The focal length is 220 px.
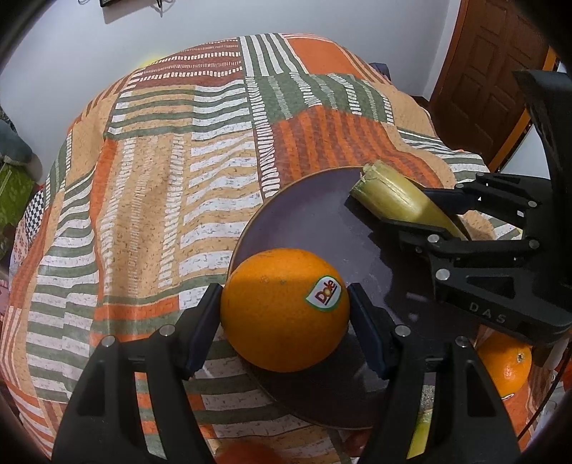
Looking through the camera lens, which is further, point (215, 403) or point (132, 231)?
point (132, 231)

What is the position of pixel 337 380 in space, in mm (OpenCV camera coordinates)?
(32, 94, 111)

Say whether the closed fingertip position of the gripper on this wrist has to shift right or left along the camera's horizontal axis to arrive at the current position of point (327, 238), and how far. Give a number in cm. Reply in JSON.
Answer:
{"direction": "right", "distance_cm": 2.8}

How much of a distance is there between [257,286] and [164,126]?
24.0 centimetres

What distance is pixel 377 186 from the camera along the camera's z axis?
13.6 centimetres

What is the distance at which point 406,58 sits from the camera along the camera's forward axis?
1097 mm

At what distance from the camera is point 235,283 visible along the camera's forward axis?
0.10 m

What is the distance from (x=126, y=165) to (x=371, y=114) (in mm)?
318

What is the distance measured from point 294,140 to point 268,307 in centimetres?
16.9

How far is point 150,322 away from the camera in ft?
0.42

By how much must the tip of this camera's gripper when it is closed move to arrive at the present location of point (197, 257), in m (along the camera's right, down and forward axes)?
(-0.063, -0.015, 0.017)

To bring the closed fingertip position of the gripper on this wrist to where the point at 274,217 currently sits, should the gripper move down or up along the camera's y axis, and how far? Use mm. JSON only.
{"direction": "up", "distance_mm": 44}

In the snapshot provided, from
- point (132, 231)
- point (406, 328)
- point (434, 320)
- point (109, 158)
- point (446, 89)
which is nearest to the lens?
point (406, 328)

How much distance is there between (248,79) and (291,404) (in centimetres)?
37.8

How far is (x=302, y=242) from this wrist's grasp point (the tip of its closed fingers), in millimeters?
34

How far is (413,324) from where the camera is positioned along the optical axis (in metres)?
0.13

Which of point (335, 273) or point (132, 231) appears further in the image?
point (132, 231)

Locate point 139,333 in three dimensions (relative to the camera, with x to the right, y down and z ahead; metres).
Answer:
(-0.111, 0.078, 0.124)

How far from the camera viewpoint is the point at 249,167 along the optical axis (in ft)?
0.65

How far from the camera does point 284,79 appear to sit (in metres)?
0.27

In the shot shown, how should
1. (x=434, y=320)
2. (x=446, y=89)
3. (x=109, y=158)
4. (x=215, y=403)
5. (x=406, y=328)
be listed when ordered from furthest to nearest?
(x=446, y=89) → (x=109, y=158) → (x=434, y=320) → (x=215, y=403) → (x=406, y=328)

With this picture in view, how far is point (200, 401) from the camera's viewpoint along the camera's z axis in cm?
10.2

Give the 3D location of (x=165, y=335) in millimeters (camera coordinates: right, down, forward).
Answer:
(-46, 40, 67)

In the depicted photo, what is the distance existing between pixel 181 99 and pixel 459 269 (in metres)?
0.34

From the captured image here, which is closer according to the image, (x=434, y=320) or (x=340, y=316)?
(x=340, y=316)

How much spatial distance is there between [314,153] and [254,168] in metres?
0.06

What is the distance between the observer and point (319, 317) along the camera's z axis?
8.5 centimetres
